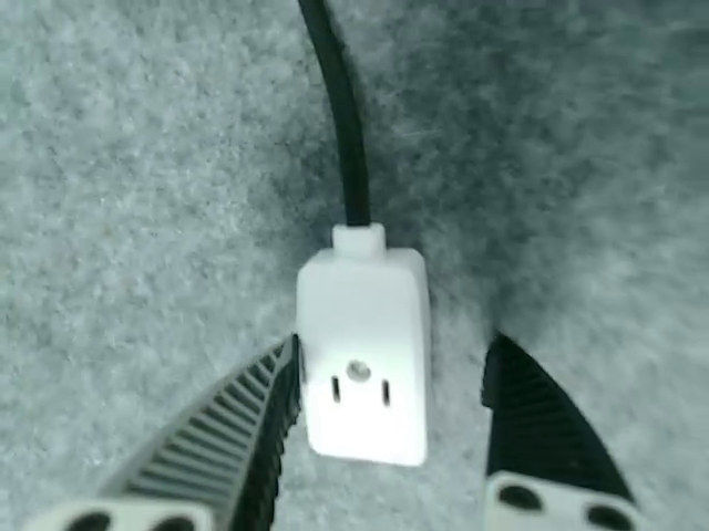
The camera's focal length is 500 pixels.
Ranking the grey counter at pixel (134,166) and the white outlet socket at pixel (365,354) by distance from the camera, which comes out farther? Tell me briefly.
The grey counter is the farther one.
In terms of depth, which comes first from the camera: point (213,196) or point (473,45)? Tell me briefly.
The closer one is point (473,45).
Compute the depth difference, point (661,199) minus point (516,488). Tell me briefly.
4.9 cm behind.
camera to point (506,257) distance pls
Tell me briefly.
13.4 cm, roughly.
Distance of point (301,232) from the lens? Tell me briefly.
15.1 cm from the camera.
